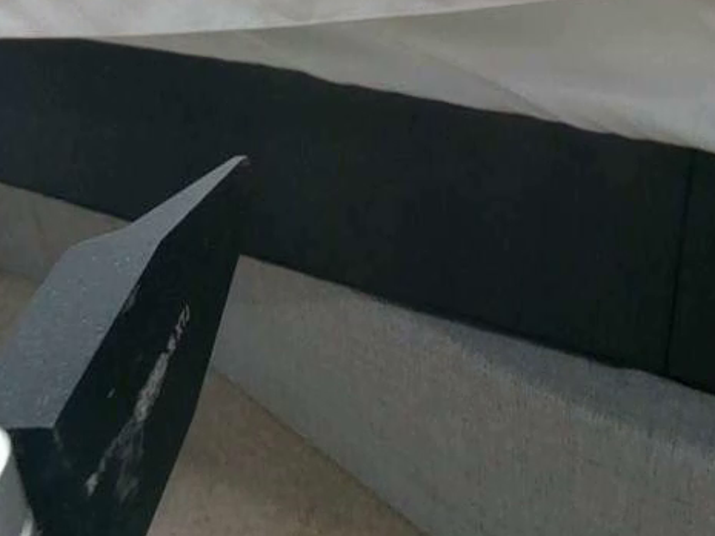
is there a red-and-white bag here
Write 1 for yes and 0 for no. 0
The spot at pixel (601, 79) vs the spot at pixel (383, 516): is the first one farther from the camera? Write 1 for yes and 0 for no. 0
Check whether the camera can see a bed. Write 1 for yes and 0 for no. 1
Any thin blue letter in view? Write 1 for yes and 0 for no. 0
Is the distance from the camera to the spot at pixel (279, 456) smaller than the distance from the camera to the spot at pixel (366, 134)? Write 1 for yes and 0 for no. 0
